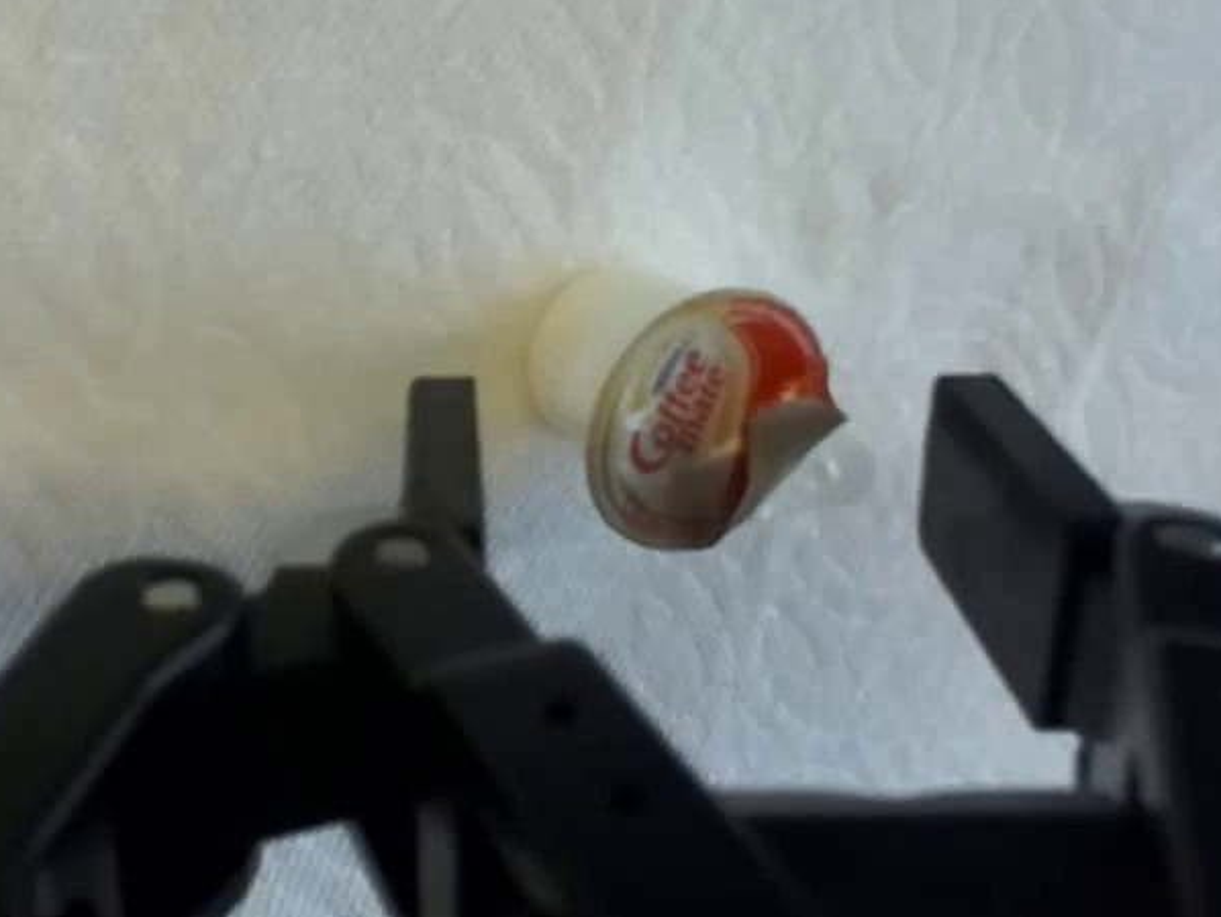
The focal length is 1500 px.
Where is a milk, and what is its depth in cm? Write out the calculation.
Location: (687, 415)
Edges: (583, 451), (803, 318)
Span in pixels = √((803 - 583)² + (451 - 318)²) = 257 px
Real span ≈ 3.0 cm
Depth = focal length × real span / span in pixels = 1500 × 3.0 / 257 = 17.5 cm
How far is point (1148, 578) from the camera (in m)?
0.119
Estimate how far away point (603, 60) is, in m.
0.188
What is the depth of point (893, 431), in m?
0.234
